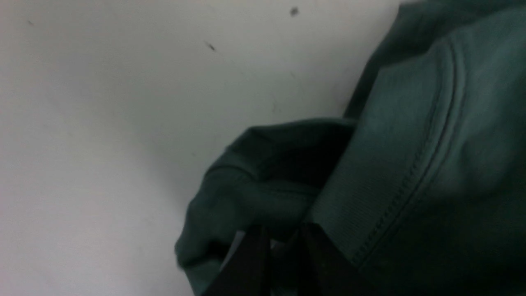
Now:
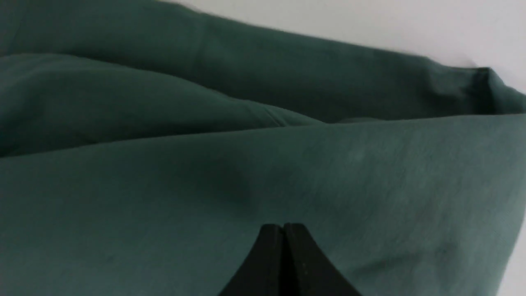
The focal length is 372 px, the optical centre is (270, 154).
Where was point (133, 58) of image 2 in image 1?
out of view
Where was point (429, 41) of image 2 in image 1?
out of view
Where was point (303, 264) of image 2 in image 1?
on the gripper
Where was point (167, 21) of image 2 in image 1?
out of view
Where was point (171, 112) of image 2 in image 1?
out of view
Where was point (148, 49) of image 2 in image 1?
out of view
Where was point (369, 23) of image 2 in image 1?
out of view
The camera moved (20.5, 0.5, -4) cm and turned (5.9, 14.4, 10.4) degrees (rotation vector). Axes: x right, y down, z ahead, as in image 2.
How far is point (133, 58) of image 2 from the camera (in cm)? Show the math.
Same point in image 1: out of view, so can't triangulate
Depth by eye ≈ 23.1 cm
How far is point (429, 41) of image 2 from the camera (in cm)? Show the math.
Same point in image 1: out of view, so can't triangulate
Depth by eye ≈ 22.1 cm
